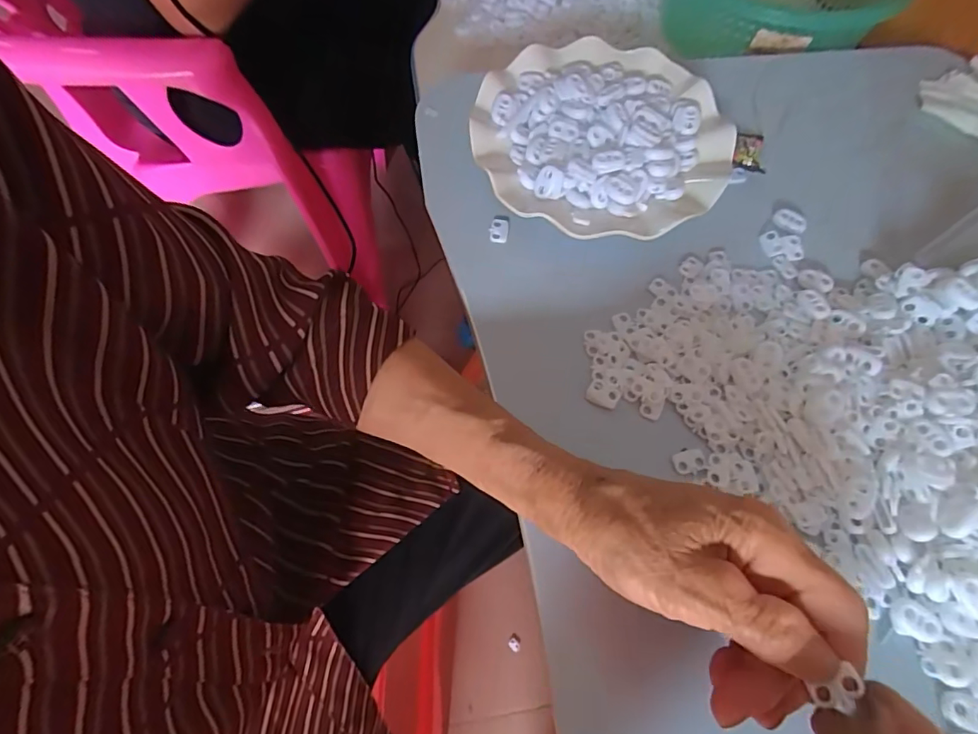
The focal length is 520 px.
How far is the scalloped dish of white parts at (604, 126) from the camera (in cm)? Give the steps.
Edge pixels: (469, 138), (737, 138)
Real span ≈ 18.8 cm
Apparent span = 737 - 469 = 268 px
Distance = focal length * real span / apparent span = 520 * 18.8 / 268 = 36.5 cm
